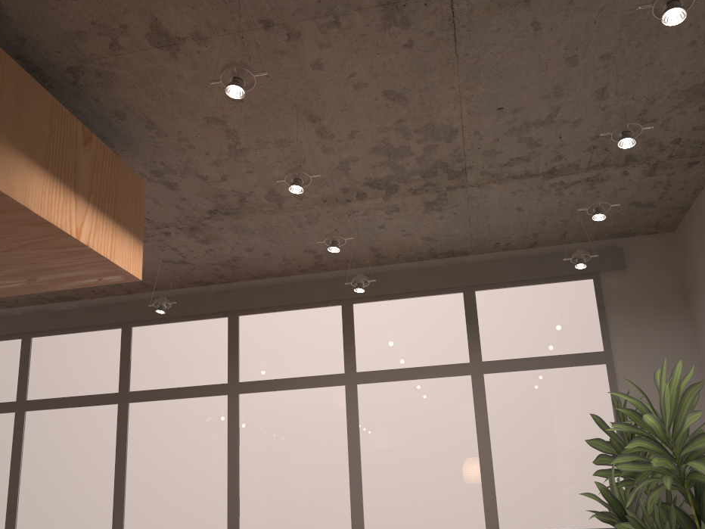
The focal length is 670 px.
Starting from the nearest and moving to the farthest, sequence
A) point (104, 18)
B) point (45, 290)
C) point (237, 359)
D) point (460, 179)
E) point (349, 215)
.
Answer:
1. point (104, 18)
2. point (45, 290)
3. point (460, 179)
4. point (349, 215)
5. point (237, 359)

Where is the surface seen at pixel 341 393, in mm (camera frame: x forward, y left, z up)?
(5402, 90, -1053)

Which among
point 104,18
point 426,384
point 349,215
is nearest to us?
point 104,18

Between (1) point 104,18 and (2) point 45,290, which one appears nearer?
(1) point 104,18

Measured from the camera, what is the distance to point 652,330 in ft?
16.7

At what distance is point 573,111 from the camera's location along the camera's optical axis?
3.66 meters

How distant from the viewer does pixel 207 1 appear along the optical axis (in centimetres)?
278

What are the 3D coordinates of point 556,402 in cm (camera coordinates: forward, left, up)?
(504, -156, -106)

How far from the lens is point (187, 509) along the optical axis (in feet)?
17.5

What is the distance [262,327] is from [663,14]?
411 cm

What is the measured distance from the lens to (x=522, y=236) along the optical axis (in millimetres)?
5258

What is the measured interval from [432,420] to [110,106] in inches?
128

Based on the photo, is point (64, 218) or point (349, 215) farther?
point (349, 215)

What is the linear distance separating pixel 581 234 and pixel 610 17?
254 centimetres

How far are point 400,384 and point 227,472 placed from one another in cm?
160

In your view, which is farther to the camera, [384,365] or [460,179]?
[384,365]

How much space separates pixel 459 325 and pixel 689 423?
2342 millimetres

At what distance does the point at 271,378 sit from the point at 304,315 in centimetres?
60

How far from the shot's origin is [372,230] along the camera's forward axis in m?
5.01

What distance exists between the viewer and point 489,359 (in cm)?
526

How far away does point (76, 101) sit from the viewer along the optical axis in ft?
11.0

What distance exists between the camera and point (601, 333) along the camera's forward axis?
5149 mm

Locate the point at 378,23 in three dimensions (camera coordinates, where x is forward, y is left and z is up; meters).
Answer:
(2.95, -0.11, 1.02)
